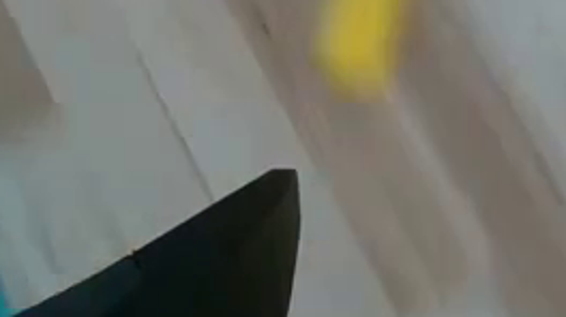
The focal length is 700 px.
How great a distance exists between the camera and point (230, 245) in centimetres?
8.2

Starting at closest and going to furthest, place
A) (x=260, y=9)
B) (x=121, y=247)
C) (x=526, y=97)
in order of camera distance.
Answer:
1. (x=526, y=97)
2. (x=260, y=9)
3. (x=121, y=247)

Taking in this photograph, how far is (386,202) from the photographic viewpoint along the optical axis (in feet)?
0.896

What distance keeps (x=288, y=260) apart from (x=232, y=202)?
1.3 cm

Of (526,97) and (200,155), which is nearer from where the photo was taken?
(526,97)

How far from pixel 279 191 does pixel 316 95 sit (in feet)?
0.601

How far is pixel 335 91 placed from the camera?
0.909ft

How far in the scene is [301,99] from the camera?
28.2 centimetres

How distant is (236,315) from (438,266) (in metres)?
0.197

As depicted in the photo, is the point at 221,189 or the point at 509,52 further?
the point at 221,189

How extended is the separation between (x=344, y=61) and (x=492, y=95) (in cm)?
5.8

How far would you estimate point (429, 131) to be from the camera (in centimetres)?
26.6

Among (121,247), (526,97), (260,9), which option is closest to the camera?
(526,97)

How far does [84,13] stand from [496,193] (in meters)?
0.189

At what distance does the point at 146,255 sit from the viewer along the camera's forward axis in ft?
0.265

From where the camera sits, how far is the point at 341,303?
0.282 m

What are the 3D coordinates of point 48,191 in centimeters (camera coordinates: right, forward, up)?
(-9.8, 32.2, -1.3)

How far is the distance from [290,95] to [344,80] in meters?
0.023

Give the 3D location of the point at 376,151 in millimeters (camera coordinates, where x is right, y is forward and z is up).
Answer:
(37, 273, 3)

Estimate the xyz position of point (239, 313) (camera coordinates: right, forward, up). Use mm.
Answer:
(-4, 84, -18)

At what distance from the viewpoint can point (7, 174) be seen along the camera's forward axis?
0.328 m

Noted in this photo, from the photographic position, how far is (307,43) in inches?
11.02
